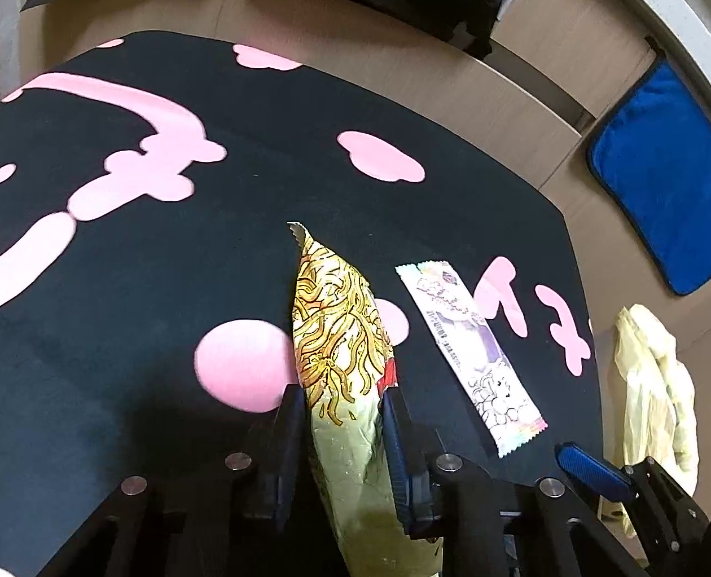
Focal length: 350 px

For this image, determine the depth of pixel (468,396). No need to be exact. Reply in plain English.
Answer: Somewhere near 0.17 m.
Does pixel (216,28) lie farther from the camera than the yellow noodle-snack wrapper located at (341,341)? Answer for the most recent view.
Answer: Yes.
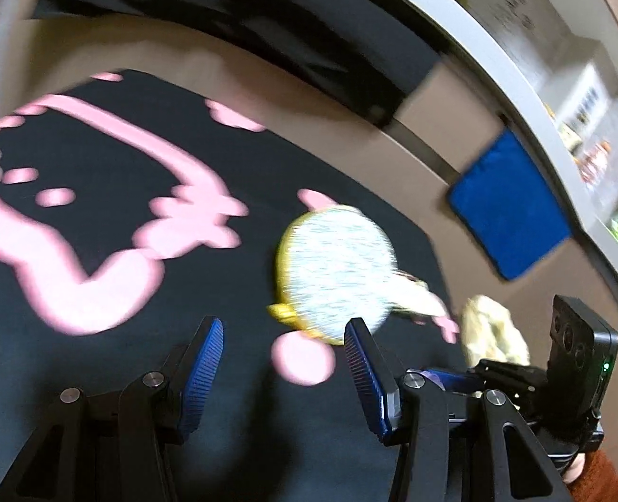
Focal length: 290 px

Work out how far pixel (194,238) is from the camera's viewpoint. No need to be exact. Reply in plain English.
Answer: The depth is 0.21 m.
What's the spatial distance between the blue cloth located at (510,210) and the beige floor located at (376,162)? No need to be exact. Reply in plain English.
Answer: About 0.30 m apart.
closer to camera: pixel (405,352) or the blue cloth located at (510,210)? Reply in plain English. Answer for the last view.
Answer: Should be pixel (405,352).
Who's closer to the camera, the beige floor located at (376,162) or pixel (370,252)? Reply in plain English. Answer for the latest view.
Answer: It's pixel (370,252).
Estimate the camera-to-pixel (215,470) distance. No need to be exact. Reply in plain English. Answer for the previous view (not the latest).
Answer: It's roughly 0.07 m from the lens.
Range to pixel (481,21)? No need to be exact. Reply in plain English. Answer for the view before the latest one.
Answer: The camera is 0.24 m from pixel (481,21).
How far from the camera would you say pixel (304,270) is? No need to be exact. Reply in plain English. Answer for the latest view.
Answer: About 0.21 m.
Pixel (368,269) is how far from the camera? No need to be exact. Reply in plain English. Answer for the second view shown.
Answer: Approximately 0.24 m.
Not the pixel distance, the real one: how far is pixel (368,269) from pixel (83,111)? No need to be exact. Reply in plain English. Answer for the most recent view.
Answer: It comes to 0.33 m.
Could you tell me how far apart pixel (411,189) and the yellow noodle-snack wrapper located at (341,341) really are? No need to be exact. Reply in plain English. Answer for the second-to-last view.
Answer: It's about 0.17 m.
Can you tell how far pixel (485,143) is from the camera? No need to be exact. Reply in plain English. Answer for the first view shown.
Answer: Its depth is about 0.35 m.
